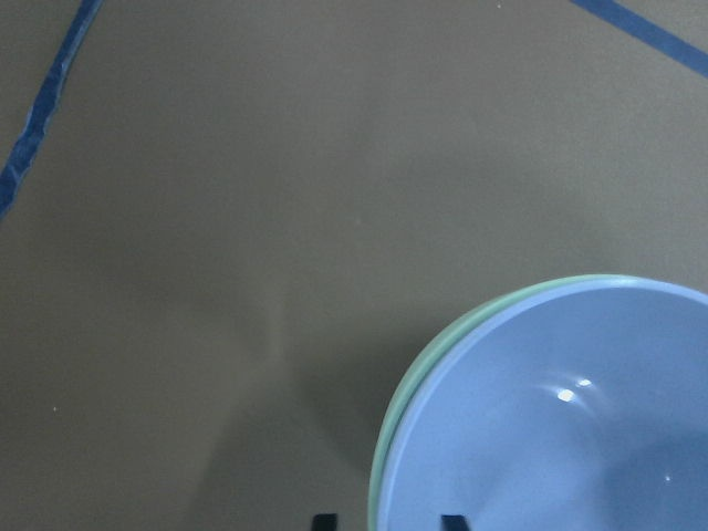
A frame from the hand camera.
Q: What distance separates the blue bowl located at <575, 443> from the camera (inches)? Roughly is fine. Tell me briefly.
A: From the lens, the blue bowl located at <575, 443> is about 8 inches away.
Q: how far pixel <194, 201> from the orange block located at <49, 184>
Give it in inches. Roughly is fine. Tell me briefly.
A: This image doesn't seem to have an orange block in it.
